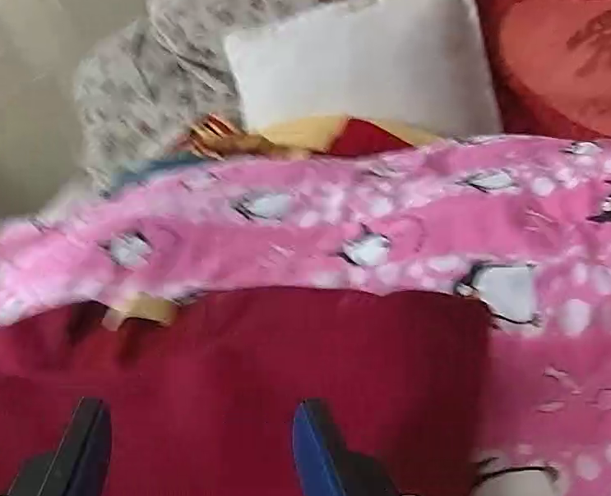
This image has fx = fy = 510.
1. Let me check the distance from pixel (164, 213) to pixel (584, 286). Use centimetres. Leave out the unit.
34.3
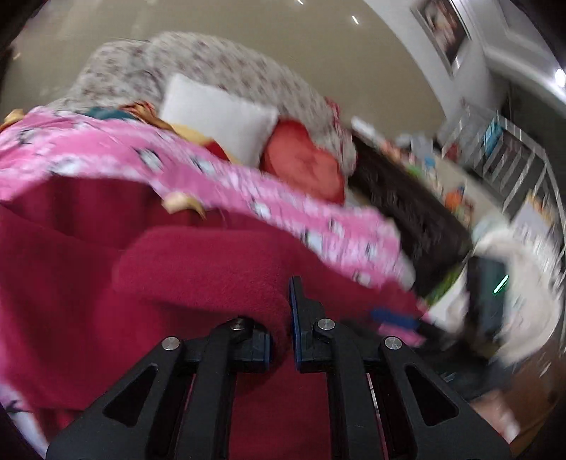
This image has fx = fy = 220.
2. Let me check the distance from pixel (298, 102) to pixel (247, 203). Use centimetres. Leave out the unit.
68.0
